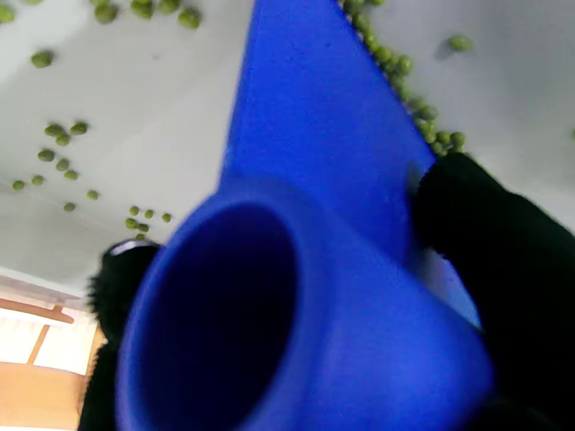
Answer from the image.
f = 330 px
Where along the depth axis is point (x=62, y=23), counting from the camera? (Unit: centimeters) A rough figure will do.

That's 10 centimeters.

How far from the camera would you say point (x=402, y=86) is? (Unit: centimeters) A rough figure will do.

I'd estimate 11 centimeters.

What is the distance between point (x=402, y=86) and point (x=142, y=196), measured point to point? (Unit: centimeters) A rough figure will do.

Approximately 14 centimeters.

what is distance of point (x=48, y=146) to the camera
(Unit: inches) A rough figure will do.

Close to 6 inches.

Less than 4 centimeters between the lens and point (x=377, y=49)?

no

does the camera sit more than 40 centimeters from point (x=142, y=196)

no

